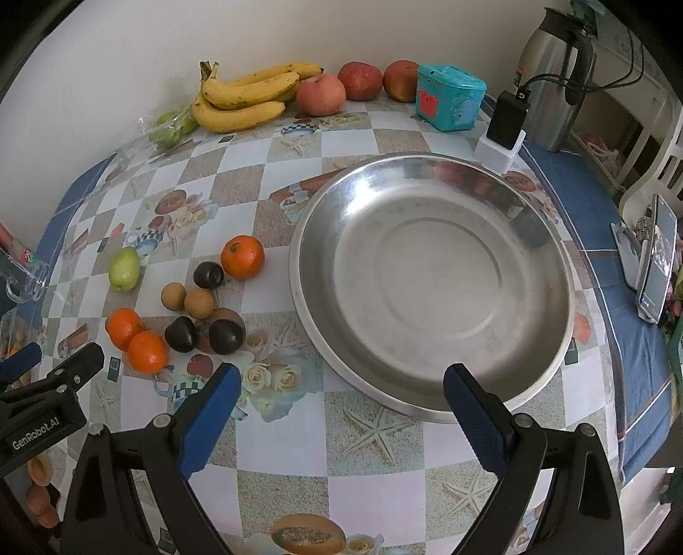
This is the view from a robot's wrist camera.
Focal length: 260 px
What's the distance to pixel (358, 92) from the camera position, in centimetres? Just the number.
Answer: 32.0
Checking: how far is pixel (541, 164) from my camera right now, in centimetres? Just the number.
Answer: 26.8
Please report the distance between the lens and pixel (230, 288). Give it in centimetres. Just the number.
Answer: 21.2
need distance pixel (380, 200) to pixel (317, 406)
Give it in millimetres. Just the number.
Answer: 186
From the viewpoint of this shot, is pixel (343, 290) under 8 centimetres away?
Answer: no
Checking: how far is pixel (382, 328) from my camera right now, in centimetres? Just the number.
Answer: 18.8
